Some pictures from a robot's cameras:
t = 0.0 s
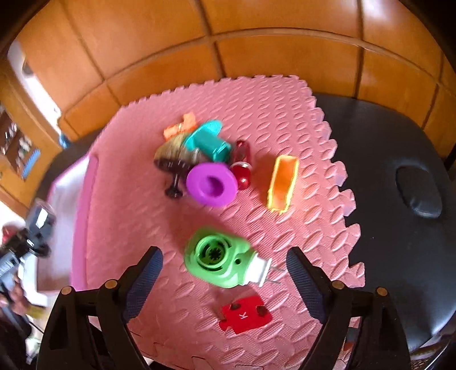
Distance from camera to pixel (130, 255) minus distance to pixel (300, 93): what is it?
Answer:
-10.3 cm
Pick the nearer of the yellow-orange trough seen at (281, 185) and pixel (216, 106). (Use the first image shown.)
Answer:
The yellow-orange trough seen at (281, 185)
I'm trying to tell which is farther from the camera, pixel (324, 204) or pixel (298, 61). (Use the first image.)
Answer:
Pixel (298, 61)
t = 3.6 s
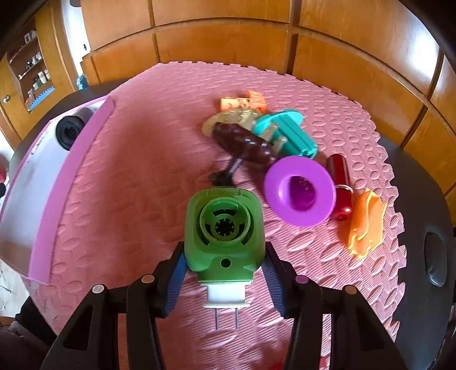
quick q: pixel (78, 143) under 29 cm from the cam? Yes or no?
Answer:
Yes
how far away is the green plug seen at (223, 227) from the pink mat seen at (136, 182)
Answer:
11.0 cm
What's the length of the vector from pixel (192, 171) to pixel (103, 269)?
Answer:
12.6 cm
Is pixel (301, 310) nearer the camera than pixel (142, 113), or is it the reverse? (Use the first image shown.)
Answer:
Pixel (301, 310)
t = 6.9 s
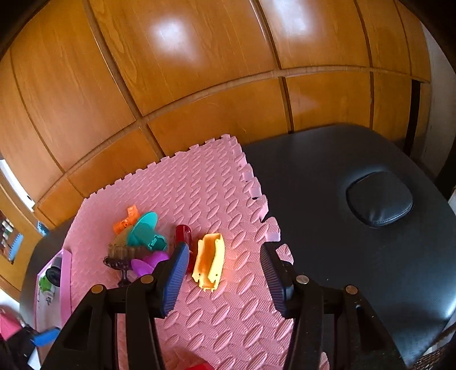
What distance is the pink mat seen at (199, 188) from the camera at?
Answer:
33.3 cm
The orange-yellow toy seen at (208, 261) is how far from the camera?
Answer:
19.9 cm
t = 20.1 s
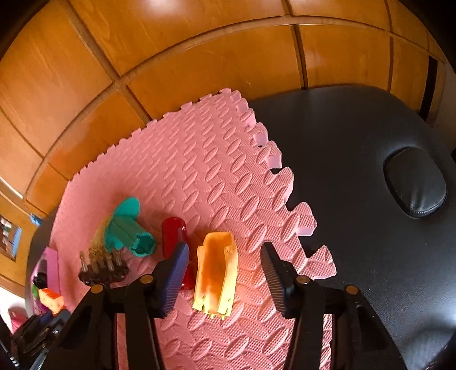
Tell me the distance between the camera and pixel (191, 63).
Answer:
27.4 cm
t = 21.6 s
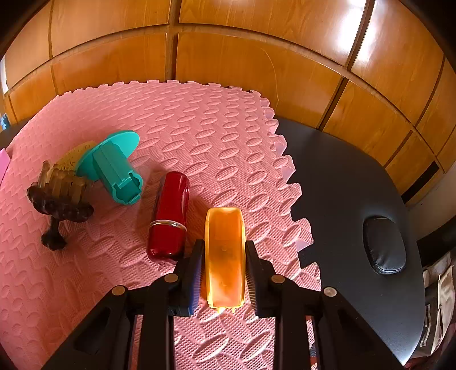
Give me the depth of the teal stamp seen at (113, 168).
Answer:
11.5 cm
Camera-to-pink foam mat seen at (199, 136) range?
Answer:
20.6 cm
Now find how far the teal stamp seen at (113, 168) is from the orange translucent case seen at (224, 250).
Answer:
10.3 cm
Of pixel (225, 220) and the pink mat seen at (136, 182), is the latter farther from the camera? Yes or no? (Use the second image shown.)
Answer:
Yes
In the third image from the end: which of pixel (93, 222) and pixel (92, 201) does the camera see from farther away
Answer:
Pixel (92, 201)
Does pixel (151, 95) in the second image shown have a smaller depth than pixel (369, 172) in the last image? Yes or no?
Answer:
Yes
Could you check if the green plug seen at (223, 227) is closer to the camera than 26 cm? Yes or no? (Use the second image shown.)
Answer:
Yes
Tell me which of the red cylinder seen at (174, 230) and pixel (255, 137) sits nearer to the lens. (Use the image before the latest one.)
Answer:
The red cylinder seen at (174, 230)
